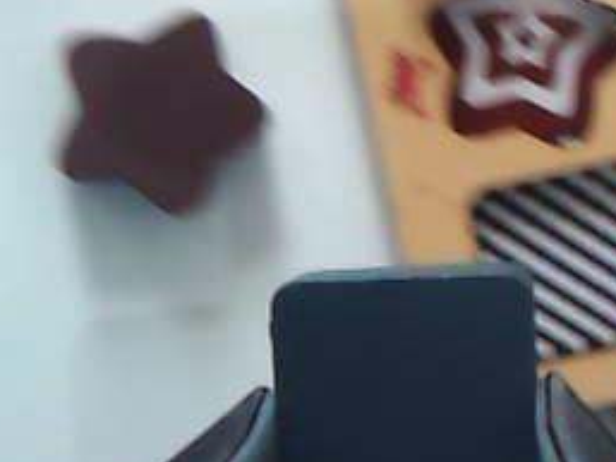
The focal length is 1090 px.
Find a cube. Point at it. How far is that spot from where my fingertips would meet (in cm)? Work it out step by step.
Where the fingertips would meet: at (406, 415), depth ≈ 13.7 cm
Cube: at (403, 403), depth ≈ 13.4 cm
Ahead = object depth − fingertip depth = 13.4 − 13.7 = -0.3 cm
Right of the fingertips ≈ 0.0 cm
Down from the fingertips ≈ -0.2 cm
Distance = √(ahead² + right² + down²) = √((-0.3)² + 0.0² + (-0.2)²) = 0.4 cm
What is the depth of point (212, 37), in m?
0.177
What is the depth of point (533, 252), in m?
0.192
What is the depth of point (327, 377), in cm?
13.4
